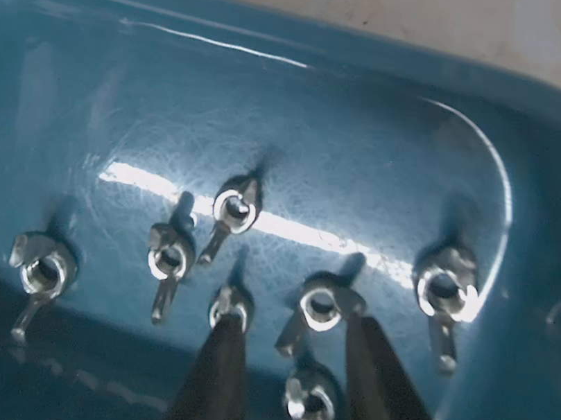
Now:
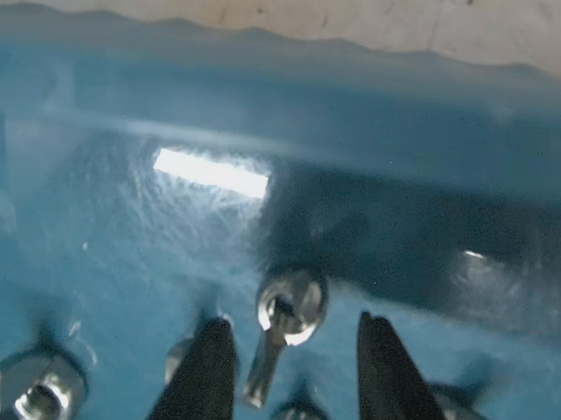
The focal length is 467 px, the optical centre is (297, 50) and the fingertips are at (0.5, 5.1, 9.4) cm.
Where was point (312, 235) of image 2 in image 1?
[258, 153]
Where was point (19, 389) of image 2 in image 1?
[32, 259]
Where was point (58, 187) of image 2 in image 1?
[85, 111]
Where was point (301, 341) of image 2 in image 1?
[241, 231]
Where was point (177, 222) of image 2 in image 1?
[167, 146]
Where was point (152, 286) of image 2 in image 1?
[140, 192]
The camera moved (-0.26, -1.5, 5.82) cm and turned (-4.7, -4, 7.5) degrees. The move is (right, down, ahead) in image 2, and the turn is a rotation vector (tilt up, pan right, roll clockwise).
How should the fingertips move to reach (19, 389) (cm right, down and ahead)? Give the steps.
Match in image 1: (32, 259)
Lens distortion: small
Without the rotation = (32, 259) rotated by (4.7, 4, -7.5) degrees = (106, 237)
Disparity in y = 237 - 389 = -152 px
Pixels from centre = 237 - 50 = 187 px
Depth = (focal length × move down - pixels from centre × move ahead) / disparity = (467 × (-1.5) - 187 × 5.82) / (-152) = (-700.5 - 1088.34) / (-152) = -1788.84 / (-152) = 11.8 cm
Right of the camera ≈ -7.1 cm
Down from the camera ≈ 8.0 cm
From the fingertips = (right, down, depth) - fingertips = (-7.1, 8.0, 11.8) - (0.5, 5.1, 9.4) = (-7.6, 2.9, 2.4) cm
Between the fingers? no
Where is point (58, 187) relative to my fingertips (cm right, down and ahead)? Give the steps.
Match in image 1: (85, 111)
Lens distortion: small
Without the rotation = (85, 111) rotated by (4.7, 4, -7.5) degrees = (132, 95)
Disparity in y = 95 - 187 = -92 px
Pixels from centre = 95 - 50 = 45 px
Depth = (focal length × move down - pixels from centre × move ahead) / disparity = (467 × (-1.5) - 45 × 5.82) / (-92) = (-700.5 - 261.9) / (-92) = -962.4 / (-92) = 10.5 cm
Right of the camera ≈ -5.4 cm
Down from the camera ≈ 2.9 cm
From the fingertips = (right, down, depth) - fingertips = (-5.4, 2.9, 10.5) - (0.5, 5.1, 9.4) = (-5.9, -2.2, 1.1) cm
Between the fingers? no
